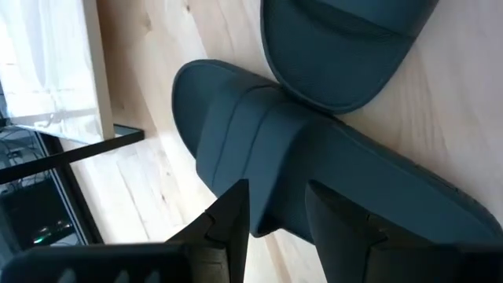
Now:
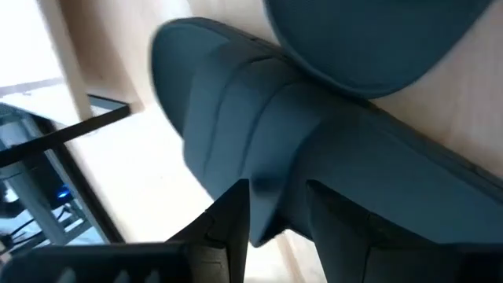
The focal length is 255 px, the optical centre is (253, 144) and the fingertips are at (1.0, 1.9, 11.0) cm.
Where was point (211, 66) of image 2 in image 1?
[224, 91]
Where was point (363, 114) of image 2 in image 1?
[333, 126]
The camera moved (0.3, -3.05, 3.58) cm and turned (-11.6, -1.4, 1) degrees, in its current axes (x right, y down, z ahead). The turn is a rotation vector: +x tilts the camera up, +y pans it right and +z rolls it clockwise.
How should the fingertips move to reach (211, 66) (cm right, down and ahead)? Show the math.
Same point in image 1: (224, 91)
Lens distortion: small
With the camera's turn undone = (224, 91) rotated by (11.6, 1.4, -1) degrees = (227, 35)
Shift in y = 35 − 66 = -31 px
Pixels from centre = 35 − 144 = -109 px
Depth = (focal length × move down − pixels from centre × move ahead) / shift = (255 × (-3.05) − (-109) × 3.58) / (-31) = (-777.75 − (-390.22)) / (-31) = -387.53 / (-31) = 12.5 cm
Right of the camera = (x − centre x) × depth / focal length = (211 − 253) × 12.5 / 255 = -2.1 cm
Down from the camera = (y − centre y) × depth / focal length = (66 − 144) × 12.5 / 255 = -3.8 cm
From the fingertips = (right, down, depth) − fingertips = (-2.1, -3.8, 12.5) − (1.0, 1.9, 11.0) = (-3.1, -5.7, 1.5) cm
Is that point where the fingertips would close? no
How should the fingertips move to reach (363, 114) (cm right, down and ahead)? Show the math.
Same point in image 1: (333, 126)
Lens distortion: small
With the camera's turn undone = (333, 126) rotated by (11.6, 1.4, -1) degrees = (342, 71)
Shift in y = 71 − 114 = -43 px
Pixels from centre = 71 − 144 = -73 px
Depth = (focal length × move down − pixels from centre × move ahead) / shift = (255 × (-3.05) − (-73) × 3.58) / (-43) = (-777.75 − (-261.34)) / (-43) = -516.41 / (-43) = 12.0 cm
Right of the camera = (x − centre x) × depth / focal length = (363 − 253) × 12.0 / 255 = 5.2 cm
Down from the camera = (y − centre y) × depth / focal length = (114 − 144) × 12.0 / 255 = -1.4 cm
From the fingertips = (right, down, depth) − fingertips = (5.2, -1.4, 12.0) − (1.0, 1.9, 11.0) = (4.2, -3.3, 1.0) cm
Is that point where the fingertips would close? no
